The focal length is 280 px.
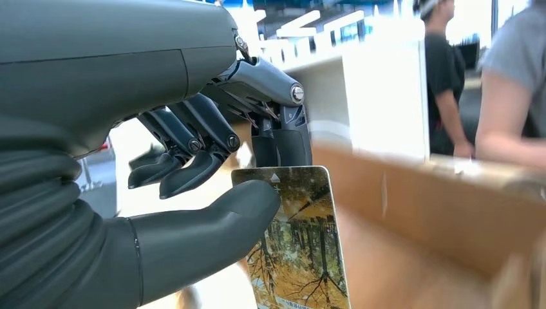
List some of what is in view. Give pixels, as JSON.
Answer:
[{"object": "room key", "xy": [300, 241]}]

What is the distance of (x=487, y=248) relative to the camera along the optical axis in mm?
162

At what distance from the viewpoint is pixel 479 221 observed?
163mm

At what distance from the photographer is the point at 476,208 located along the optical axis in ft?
0.531
